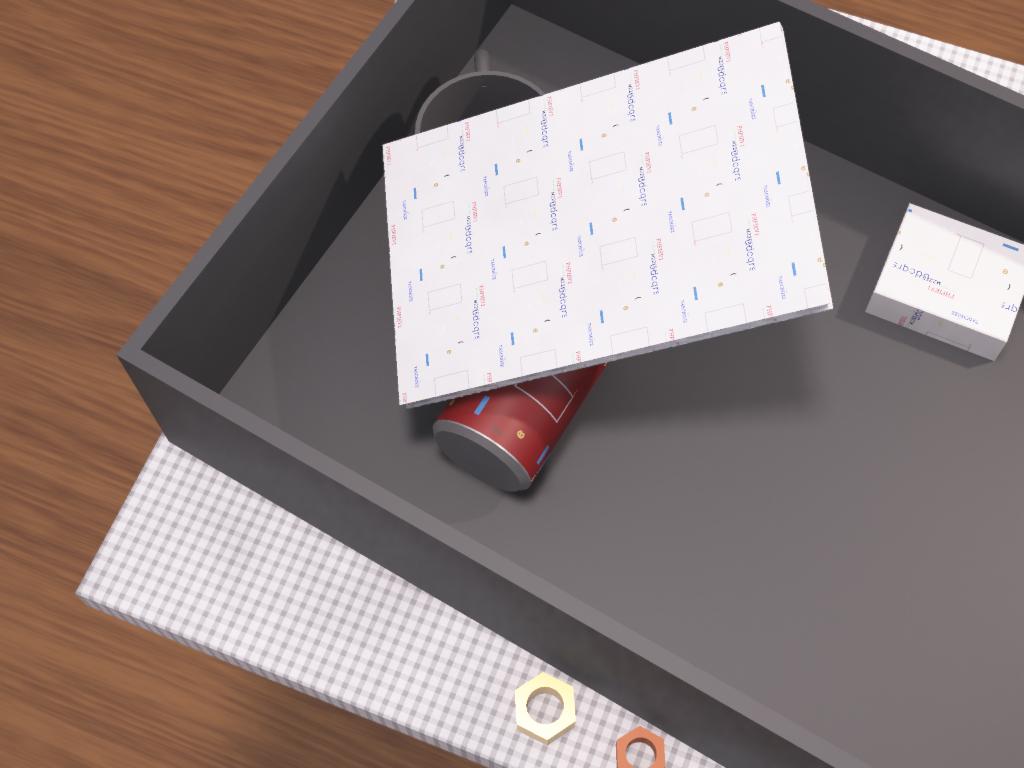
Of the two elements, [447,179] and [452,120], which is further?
[452,120]

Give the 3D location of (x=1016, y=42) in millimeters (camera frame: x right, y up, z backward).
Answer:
(676, 457, -1918)

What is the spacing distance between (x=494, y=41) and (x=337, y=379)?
275 millimetres

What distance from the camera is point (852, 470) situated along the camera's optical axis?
0.854m

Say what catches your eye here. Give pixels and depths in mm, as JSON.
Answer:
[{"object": "nut", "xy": [643, 738], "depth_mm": 781}]

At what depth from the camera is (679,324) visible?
29.47 inches

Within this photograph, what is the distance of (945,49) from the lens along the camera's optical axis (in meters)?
0.987

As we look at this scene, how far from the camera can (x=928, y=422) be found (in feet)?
2.843

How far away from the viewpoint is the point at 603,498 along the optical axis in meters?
0.849

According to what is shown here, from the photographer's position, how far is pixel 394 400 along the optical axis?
87.9 centimetres

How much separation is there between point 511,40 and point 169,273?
0.909m

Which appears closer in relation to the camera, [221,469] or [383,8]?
[221,469]

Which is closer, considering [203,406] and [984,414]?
[203,406]

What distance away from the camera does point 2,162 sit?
1.864 meters

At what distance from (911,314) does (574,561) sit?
25.8cm

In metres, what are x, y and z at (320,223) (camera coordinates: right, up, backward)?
(-0.120, 0.100, -0.895)

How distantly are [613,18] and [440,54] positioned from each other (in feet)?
0.394

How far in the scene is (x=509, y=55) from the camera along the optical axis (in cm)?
98.8
